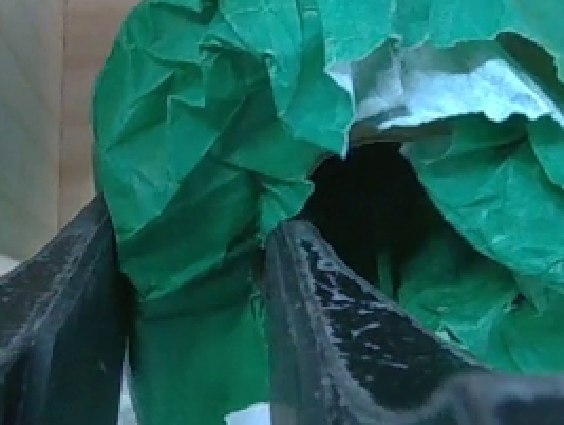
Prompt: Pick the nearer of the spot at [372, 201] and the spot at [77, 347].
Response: spot at [77, 347]

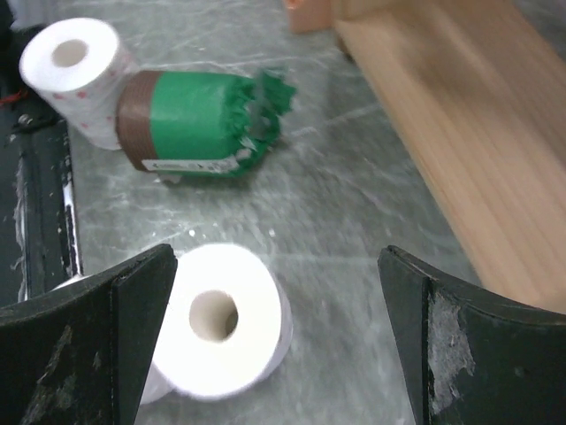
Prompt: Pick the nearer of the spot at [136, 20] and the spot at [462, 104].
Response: spot at [462, 104]

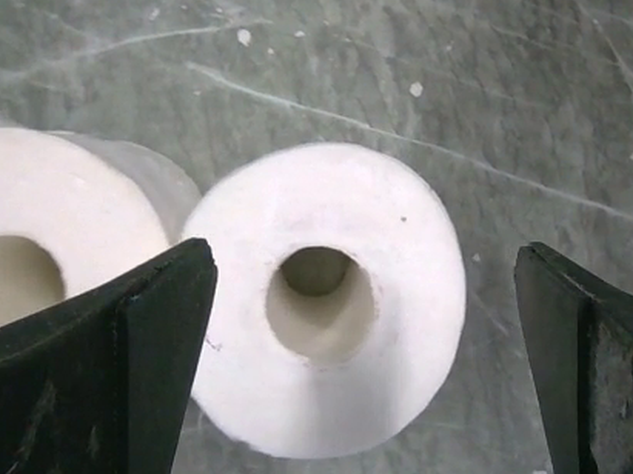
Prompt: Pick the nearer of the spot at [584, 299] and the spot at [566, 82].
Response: spot at [584, 299]

